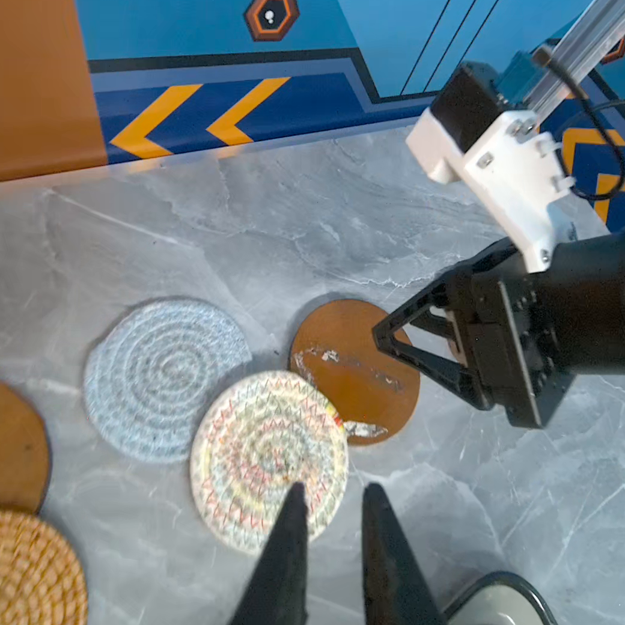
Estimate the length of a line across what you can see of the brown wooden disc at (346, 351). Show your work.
Physical span ≈ 10.9 cm
Edge pixels: (314, 310), (404, 424)
Span in pixels = √((404 - 314)² + (424 - 310)²) = 145 px
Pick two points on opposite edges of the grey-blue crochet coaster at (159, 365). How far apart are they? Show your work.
Physical span ≈ 8.3 cm
Edge pixels: (106, 338), (208, 405)
Span in pixels = √((208 - 106)² + (405 - 338)²) = 122 px
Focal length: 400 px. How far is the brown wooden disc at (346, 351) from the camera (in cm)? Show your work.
Depth = focal length × physical span / span in pixels = 400 × 10.9 / 145 = 30.1 cm
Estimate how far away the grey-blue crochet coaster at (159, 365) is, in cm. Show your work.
Depth = focal length × physical span / span in pixels = 400 × 8.3 / 122 = 27.2 cm
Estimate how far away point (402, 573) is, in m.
0.067
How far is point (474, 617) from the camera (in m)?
0.272
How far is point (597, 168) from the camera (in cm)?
58.8
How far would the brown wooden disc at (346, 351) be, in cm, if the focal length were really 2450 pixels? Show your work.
Depth = focal length × physical span / span in pixels = 2450 × 10.9 / 145 = 184.2 cm
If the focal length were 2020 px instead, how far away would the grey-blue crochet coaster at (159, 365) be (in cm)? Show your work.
Depth = focal length × physical span / span in pixels = 2020 × 8.3 / 122 = 137.4 cm
